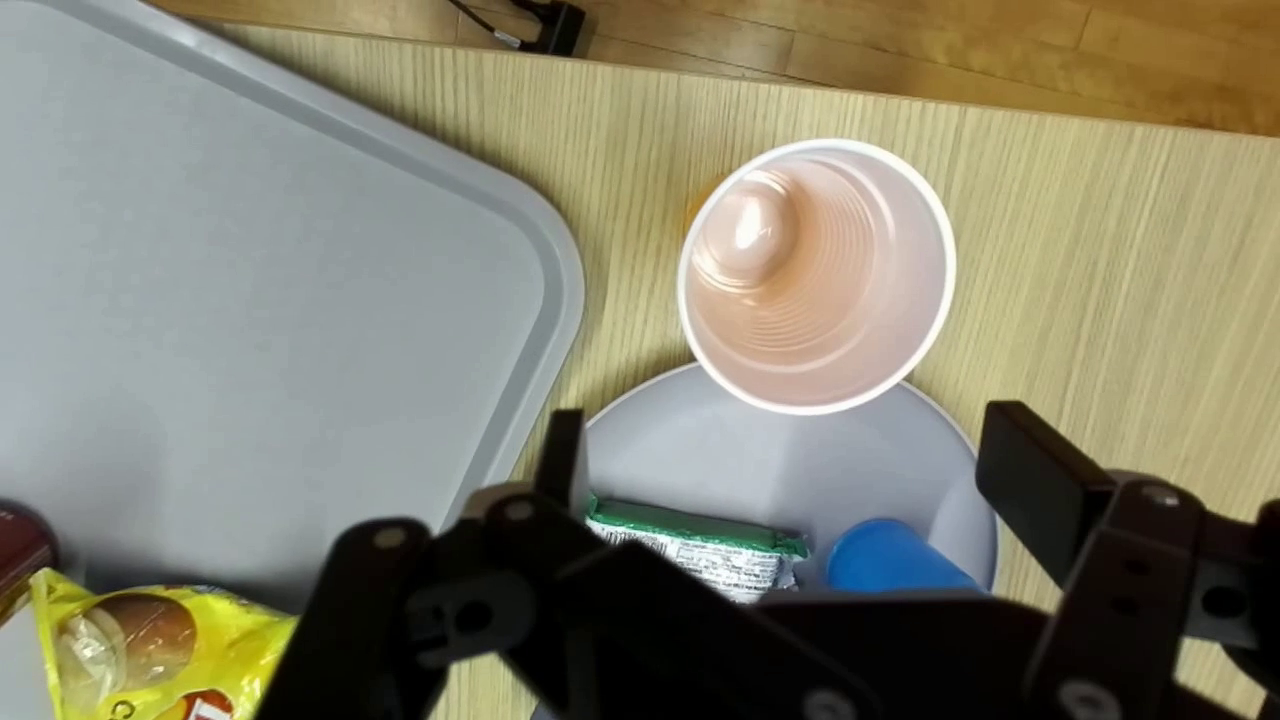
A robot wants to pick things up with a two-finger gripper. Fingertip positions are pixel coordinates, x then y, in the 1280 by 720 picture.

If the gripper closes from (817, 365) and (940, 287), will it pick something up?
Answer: No

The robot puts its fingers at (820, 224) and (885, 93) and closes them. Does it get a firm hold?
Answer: Yes

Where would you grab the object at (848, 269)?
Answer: [[644, 254], [704, 259]]

